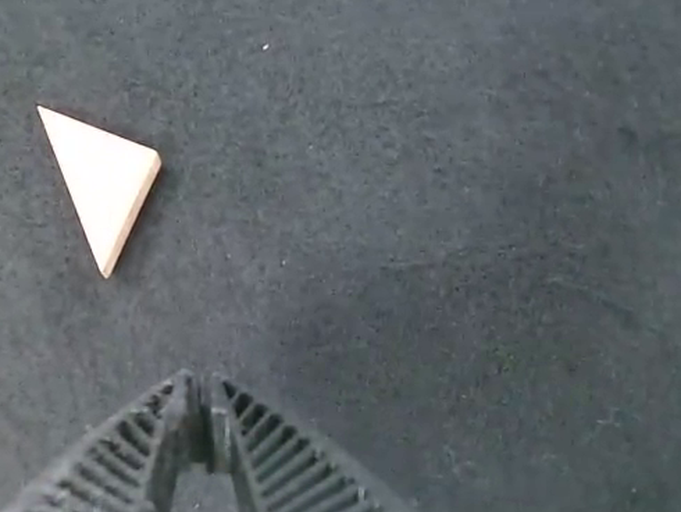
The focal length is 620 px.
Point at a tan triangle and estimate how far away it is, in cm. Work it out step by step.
Position in the image: (103, 178)
Edge pixels: (70, 193), (160, 157)
Size in the image = sqrt((160 - 70)^2 + (193 - 157)^2) = 97 px
Real size: about 2.5 cm
Distance from the camera = focal length * real size / size in the image = 620 * 2.5 / 97 = 16.0 cm
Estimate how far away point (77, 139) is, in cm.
16.4
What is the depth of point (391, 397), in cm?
16.1
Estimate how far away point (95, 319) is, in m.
0.166
